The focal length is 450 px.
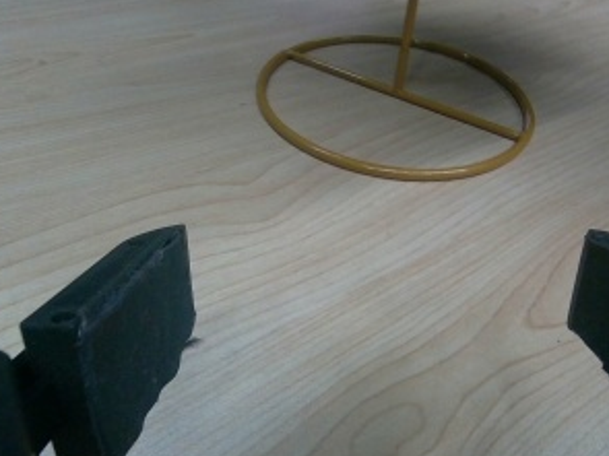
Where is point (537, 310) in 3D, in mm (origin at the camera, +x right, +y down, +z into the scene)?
(86, 30, 158)

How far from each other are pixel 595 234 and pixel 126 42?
1.020 feet

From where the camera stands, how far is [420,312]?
158mm

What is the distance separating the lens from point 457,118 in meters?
0.253

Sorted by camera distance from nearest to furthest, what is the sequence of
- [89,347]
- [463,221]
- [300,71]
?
1. [89,347]
2. [463,221]
3. [300,71]

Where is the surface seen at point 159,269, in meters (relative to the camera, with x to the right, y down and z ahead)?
(-0.026, 0.008, 0.084)

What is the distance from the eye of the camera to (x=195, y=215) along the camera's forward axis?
192mm

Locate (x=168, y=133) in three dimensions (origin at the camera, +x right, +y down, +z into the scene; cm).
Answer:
(-6.9, -4.8, 23.6)

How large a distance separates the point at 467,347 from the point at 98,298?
12.0 centimetres

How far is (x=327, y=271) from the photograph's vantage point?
17.1cm

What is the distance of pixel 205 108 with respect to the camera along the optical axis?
0.254 meters

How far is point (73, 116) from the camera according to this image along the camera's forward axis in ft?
0.802

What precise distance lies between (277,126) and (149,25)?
0.159 m

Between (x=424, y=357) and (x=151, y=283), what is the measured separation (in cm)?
9.8

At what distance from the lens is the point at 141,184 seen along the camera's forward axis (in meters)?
0.206

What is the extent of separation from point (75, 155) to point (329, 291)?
142 mm

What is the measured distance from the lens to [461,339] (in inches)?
5.90

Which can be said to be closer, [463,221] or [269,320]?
[269,320]

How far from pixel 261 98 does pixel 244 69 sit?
44mm

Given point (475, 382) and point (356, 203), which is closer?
point (475, 382)

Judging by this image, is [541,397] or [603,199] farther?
[603,199]

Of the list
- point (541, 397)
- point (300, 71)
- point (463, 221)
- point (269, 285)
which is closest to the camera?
point (541, 397)

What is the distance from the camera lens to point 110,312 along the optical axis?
6.9 centimetres
